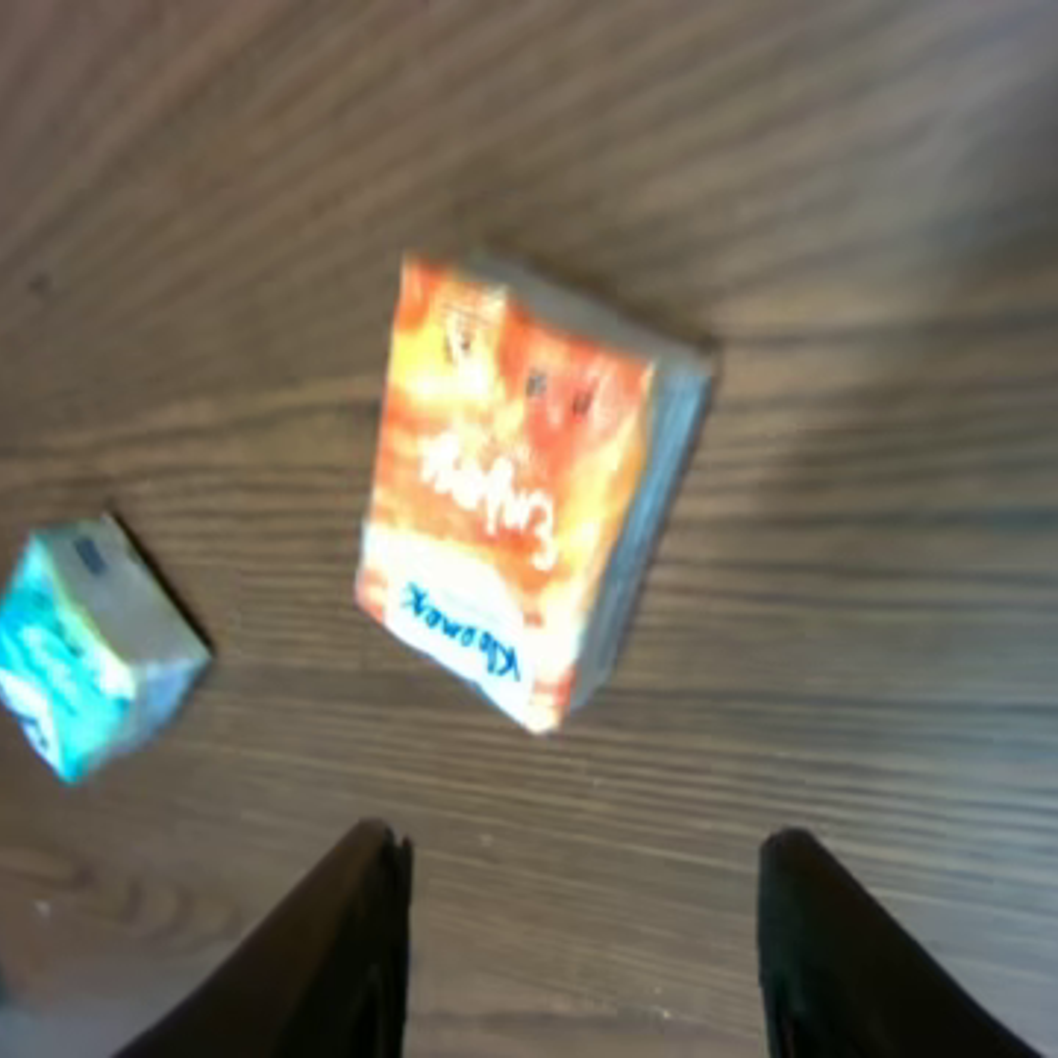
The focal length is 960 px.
1. Determine whether the orange packet is narrower than 8 cm.
yep
2. Please tell me the depth of the orange packet as seen from the camera. In centimetres, please. A rough figure will do.
16
3. What is the real-world size of the orange packet at its longest (centimetres)? A rough figure will do.
8
